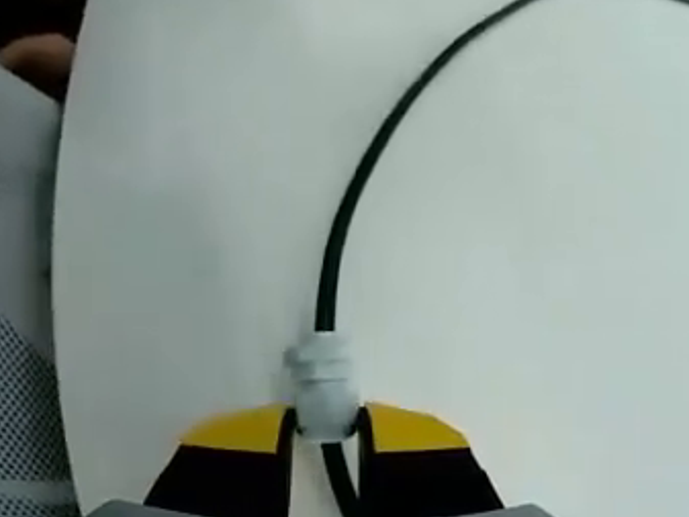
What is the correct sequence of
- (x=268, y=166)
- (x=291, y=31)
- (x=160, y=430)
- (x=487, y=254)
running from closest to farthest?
1. (x=160, y=430)
2. (x=487, y=254)
3. (x=268, y=166)
4. (x=291, y=31)

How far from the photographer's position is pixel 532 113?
0.670 feet

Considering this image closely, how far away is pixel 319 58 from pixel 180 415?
0.20 meters

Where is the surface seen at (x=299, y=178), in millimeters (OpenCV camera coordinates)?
(-20, -36, 192)

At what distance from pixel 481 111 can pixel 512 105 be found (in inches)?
0.76

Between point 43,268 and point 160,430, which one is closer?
point 160,430

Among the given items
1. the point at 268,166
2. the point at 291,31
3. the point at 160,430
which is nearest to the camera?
the point at 160,430

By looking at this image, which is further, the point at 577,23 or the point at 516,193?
the point at 577,23

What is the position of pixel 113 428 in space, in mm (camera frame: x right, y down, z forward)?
(-91, 72, 149)

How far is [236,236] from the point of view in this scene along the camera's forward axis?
0.18 meters

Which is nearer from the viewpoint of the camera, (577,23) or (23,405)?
(23,405)

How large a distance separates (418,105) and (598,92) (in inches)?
4.52

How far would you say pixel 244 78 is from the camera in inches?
8.64

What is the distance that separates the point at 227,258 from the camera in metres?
0.18

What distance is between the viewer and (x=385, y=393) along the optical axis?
0.508 feet

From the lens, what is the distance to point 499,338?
0.529ft

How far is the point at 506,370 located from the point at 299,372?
0.272 feet

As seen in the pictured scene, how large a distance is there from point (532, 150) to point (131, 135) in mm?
209

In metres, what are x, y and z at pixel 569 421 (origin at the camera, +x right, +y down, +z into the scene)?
(0.088, 0.067, 0.146)

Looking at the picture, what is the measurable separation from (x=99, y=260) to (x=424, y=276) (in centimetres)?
14.5

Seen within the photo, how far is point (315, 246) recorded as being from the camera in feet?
0.59

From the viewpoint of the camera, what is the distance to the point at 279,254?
0.18 m

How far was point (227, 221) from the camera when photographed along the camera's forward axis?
0.18 m
